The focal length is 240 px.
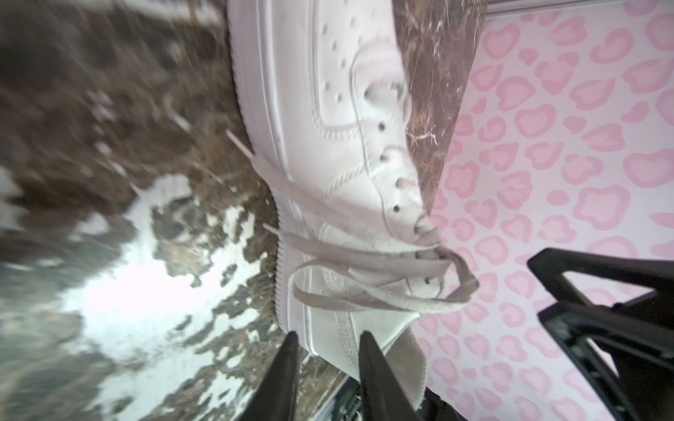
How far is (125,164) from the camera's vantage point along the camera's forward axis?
3.79 inches

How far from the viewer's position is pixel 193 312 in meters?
0.140

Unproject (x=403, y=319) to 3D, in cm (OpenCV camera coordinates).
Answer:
(4.2, 5.6, 12.8)

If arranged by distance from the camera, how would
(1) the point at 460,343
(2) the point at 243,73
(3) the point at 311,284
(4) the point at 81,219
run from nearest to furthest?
1. (4) the point at 81,219
2. (2) the point at 243,73
3. (3) the point at 311,284
4. (1) the point at 460,343

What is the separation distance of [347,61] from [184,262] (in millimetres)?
123

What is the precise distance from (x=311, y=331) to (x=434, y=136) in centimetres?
41.3

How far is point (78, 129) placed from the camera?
0.274 ft

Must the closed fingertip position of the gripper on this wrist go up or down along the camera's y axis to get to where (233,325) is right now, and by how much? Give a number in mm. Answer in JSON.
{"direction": "down", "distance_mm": 26}

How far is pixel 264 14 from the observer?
0.319 ft

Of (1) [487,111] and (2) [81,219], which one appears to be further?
(1) [487,111]

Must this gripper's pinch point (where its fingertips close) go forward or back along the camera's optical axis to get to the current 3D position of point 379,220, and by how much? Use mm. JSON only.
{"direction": "forward", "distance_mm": 24}

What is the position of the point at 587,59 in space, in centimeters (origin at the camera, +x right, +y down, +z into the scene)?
(53.8, -29.0, 48.6)

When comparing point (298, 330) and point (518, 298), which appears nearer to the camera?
point (298, 330)

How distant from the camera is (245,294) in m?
0.169

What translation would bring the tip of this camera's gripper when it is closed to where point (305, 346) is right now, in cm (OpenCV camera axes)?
(-1.6, 4.8, 8.8)

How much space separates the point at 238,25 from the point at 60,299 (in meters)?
0.130

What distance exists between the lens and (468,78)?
21.67 inches

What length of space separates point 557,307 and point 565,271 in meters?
0.032

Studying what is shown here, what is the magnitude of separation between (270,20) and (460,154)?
0.659m

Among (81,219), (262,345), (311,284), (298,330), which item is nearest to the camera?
(81,219)

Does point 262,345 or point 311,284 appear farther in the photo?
point 262,345

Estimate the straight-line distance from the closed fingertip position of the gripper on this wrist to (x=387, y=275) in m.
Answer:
0.048

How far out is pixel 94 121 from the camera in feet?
0.282

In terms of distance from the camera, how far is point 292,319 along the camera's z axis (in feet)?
0.595

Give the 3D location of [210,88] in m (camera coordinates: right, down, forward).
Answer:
(-0.056, -0.055, 0.114)

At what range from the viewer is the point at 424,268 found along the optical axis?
0.122m

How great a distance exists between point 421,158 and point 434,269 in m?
0.338
